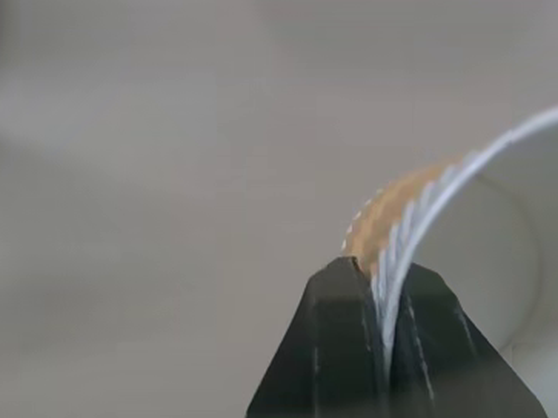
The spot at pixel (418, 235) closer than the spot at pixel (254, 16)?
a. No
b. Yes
b.
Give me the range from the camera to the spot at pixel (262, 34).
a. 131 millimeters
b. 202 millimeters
b.
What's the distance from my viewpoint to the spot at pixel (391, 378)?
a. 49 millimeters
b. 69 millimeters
b.
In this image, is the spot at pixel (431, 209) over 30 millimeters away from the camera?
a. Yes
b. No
a.
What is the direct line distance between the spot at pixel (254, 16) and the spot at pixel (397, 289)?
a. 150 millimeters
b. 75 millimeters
a.
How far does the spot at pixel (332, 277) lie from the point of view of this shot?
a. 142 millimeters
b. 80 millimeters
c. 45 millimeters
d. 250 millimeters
b.
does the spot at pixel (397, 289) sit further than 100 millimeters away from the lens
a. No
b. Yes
a.
